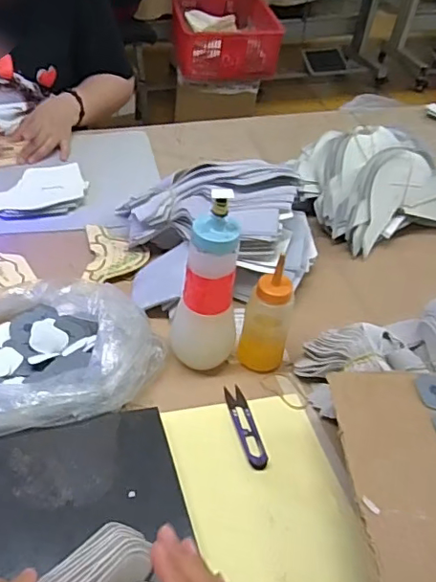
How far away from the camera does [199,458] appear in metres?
0.506

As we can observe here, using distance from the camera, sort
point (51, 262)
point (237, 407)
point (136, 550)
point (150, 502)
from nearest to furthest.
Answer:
point (136, 550)
point (150, 502)
point (237, 407)
point (51, 262)

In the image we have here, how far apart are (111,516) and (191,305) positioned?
21.6 cm

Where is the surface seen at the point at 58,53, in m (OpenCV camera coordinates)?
(-0.288, -0.423, 0.969)

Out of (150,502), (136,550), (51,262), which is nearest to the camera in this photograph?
(136,550)

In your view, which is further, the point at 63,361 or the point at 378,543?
the point at 63,361

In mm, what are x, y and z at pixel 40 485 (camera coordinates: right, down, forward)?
(-157, 173, 451)

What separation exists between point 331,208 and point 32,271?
42.0 cm

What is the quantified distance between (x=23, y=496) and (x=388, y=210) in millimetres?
603

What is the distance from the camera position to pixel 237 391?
0.585 metres

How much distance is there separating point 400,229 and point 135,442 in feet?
1.654

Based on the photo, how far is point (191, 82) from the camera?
2420 millimetres

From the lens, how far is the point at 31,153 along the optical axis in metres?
0.901

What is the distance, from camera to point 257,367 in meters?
0.607

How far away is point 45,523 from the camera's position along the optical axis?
42.8cm

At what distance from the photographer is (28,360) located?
571 millimetres

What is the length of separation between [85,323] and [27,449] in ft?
0.549

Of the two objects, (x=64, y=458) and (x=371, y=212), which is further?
(x=371, y=212)

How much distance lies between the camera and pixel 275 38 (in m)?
2.326

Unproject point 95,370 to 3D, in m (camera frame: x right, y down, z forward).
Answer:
(-0.124, 0.080, 0.525)

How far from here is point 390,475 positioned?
0.453m

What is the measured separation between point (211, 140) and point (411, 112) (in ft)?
1.608

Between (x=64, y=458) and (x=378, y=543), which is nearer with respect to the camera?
(x=378, y=543)
